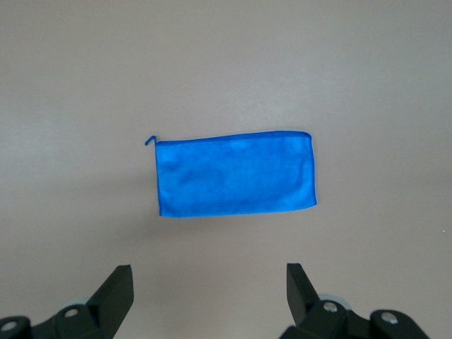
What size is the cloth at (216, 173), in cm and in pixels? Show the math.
Physical size ≈ 29.6 cm
Edges: (158, 177), (313, 169)
Size in the image = √((313 − 158)² + (177 − 169)²) = 155 px
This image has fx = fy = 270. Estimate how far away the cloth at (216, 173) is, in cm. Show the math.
Depth = focal length × physical size / size in the image = 270 × 29.6 / 155 = 51.6 cm
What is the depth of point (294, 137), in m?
0.507
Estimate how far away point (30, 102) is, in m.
0.511
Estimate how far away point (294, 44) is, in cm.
48.6
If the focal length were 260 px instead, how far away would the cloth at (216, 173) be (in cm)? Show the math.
Depth = focal length × physical size / size in the image = 260 × 29.6 / 155 = 49.7 cm
